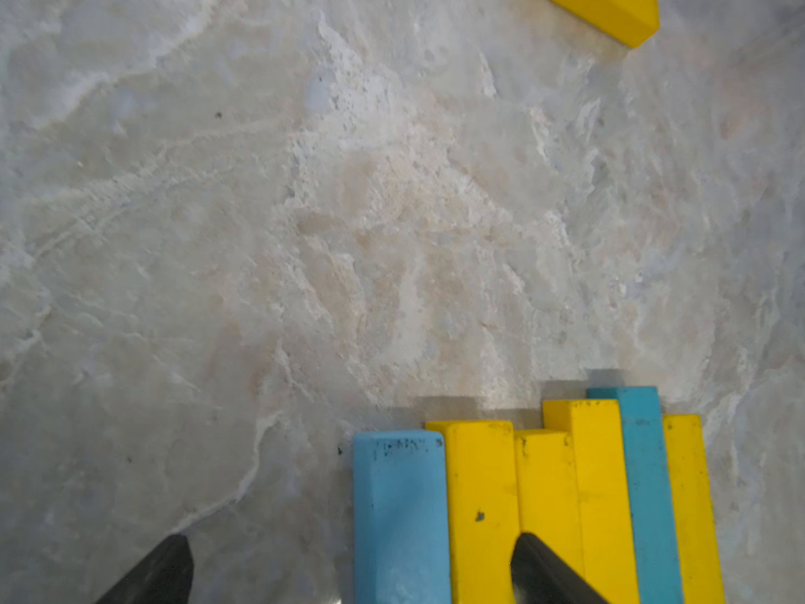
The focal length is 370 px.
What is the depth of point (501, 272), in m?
0.164
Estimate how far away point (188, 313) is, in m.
0.114
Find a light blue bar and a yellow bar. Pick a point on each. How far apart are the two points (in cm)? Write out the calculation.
Light blue bar: pixel (399, 461), depth ≈ 12.0 cm
Yellow bar: pixel (550, 516), depth ≈ 13.9 cm
Difference in the image plane ≈ 6.4 cm
Depth difference = 13.9 − 12.0 = 1.9 cm
Total distance = √(difference in the image plane² + depth difference²) = √(6.4² + 1.9²) = 6.7 cm
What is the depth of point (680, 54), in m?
0.249
